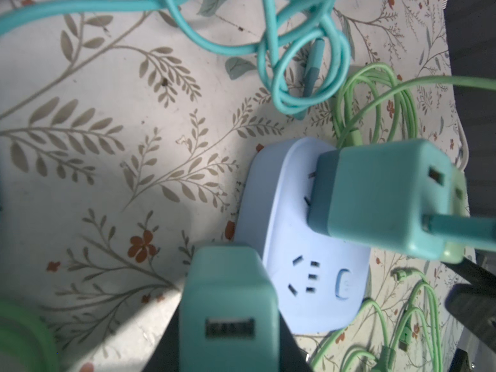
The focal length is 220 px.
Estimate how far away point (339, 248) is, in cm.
12.5
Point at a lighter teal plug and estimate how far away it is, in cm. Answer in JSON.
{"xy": [228, 325], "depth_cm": 5.8}
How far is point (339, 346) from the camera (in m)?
0.182
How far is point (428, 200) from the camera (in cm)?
7.8
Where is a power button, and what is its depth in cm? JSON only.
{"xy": [344, 279], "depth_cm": 12.7}
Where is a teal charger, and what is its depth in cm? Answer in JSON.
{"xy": [382, 185], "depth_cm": 8.4}
